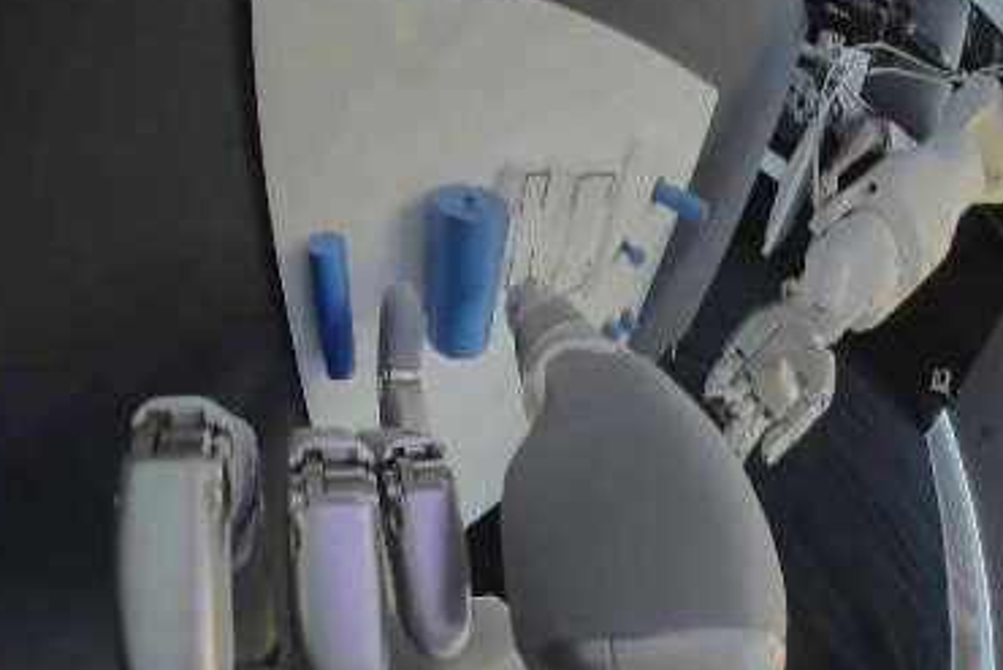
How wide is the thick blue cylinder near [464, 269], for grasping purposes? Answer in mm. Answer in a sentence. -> I'd say 34 mm.
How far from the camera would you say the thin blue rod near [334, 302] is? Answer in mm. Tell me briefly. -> 123 mm from the camera.
